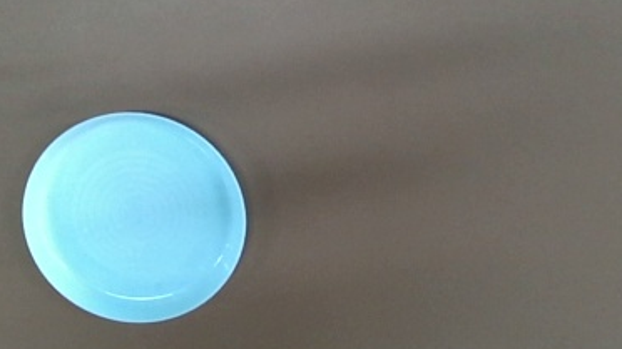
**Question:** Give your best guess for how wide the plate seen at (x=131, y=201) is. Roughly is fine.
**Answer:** Approximately 19cm

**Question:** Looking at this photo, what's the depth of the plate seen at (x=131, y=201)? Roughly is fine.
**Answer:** Approximately 55cm

